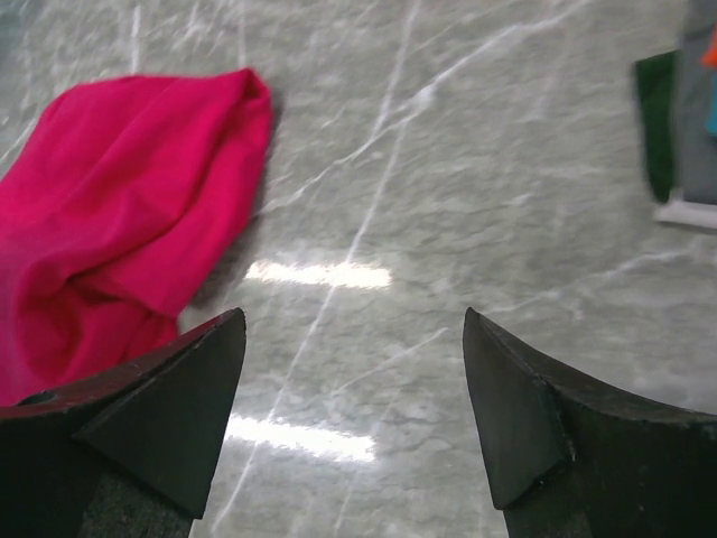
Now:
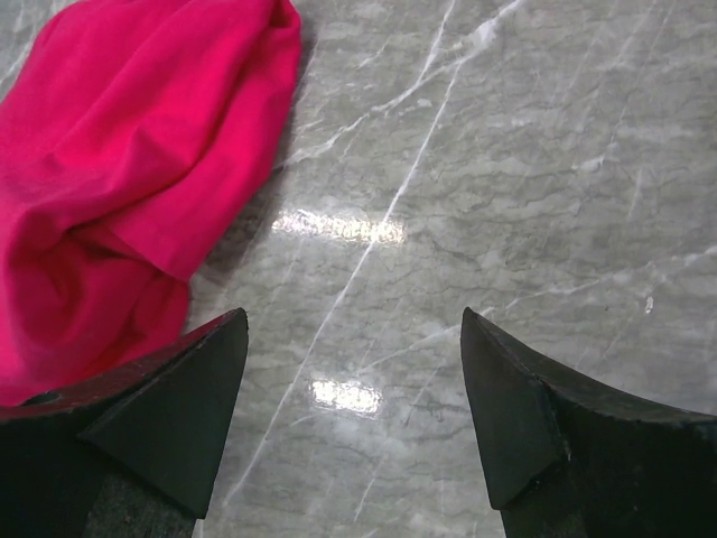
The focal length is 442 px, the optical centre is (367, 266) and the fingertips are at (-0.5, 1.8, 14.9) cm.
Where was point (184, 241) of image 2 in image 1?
[173, 283]
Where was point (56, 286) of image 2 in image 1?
[58, 329]
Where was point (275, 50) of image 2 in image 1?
[248, 118]
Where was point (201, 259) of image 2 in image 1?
[188, 298]
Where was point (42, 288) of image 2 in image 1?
[45, 331]
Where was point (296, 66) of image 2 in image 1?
[267, 130]
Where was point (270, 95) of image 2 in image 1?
[246, 155]
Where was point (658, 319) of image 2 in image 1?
[587, 329]
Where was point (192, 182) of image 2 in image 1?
[179, 231]
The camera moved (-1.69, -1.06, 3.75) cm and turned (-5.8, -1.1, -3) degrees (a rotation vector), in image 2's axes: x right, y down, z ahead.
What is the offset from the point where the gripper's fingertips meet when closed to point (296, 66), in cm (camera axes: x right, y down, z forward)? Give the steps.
Same point in image 1: (267, 130)
Lens distortion: small
With the camera's turn undone = (267, 130) rotated by (5.8, 1.1, 3) degrees = (281, 75)
Parallax in x = 281 - 296 = -15 px
Pixels from centre = 281 - 367 = -86 px
Depth = (focal length · move right - pixels from centre · move ahead) / parallax = (442 · (-1.69) - (-86) · 3.75) / (-15) = (-746.98 - (-322.5)) / (-15) = -424.48 / (-15) = 28.3 cm
Right of the camera = (x - centre x) · depth / focal length = (296 - 367) · 28.3 / 442 = -4.5 cm
Down from the camera = (y - centre y) · depth / focal length = (66 - 266) · 28.3 / 442 = -12.8 cm
From the fingertips = (right, down, depth) - fingertips = (-4.5, -12.8, 28.3) - (-0.5, 1.8, 14.9) = (-4.0, -14.6, 13.4) cm
Between the fingers? no
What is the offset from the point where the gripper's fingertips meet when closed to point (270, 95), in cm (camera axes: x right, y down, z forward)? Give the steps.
Same point in image 1: (246, 155)
Lens distortion: small, but there's too little parallax to triangulate reliably
Estimated depth ≈ 28.4 cm
Right of the camera = (x - centre x) · depth / focal length = (270 - 367) · 28.4 / 442 = -6.2 cm
Down from the camera = (y - centre y) · depth / focal length = (95 - 266) · 28.4 / 442 = -11.0 cm
From the fingertips = (right, down, depth) - fingertips = (-6.2, -11.0, 28.4) - (-0.5, 1.8, 14.9) = (-5.7, -12.8, 13.5) cm
Between the fingers? no
